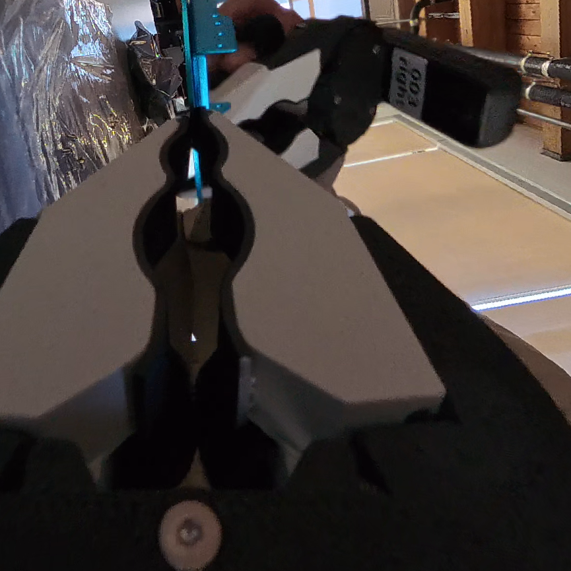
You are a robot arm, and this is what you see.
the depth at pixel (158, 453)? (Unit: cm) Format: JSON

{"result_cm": 20.5}

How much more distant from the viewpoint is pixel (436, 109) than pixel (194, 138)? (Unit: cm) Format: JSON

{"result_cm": 17.7}

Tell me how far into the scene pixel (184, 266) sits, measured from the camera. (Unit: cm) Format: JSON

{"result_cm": 51.4}

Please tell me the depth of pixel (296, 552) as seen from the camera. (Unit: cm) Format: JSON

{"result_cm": 5.6}

